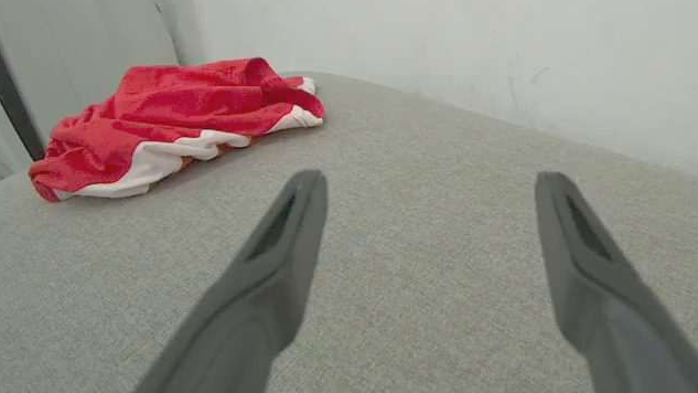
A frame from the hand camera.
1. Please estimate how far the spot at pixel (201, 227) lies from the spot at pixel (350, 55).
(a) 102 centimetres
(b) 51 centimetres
(b)
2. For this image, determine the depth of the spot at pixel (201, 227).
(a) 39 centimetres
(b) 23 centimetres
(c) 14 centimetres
(a)
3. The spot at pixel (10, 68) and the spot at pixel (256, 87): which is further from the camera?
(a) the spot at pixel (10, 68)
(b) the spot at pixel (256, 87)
(a)
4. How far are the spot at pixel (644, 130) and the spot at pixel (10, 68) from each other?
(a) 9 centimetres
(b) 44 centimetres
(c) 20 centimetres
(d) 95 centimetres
(d)
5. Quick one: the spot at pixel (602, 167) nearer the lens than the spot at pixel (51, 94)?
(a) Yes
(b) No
(a)
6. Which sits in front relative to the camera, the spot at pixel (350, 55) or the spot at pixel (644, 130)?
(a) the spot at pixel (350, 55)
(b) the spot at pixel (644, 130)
(b)
